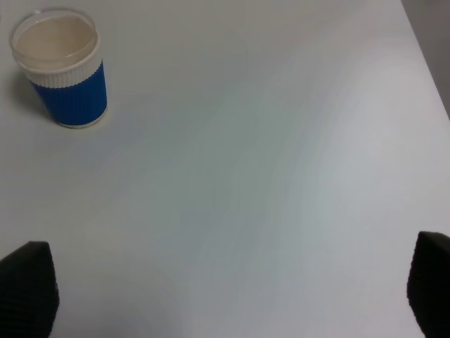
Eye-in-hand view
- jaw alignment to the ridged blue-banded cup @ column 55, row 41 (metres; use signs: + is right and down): [-0.154, -0.035]
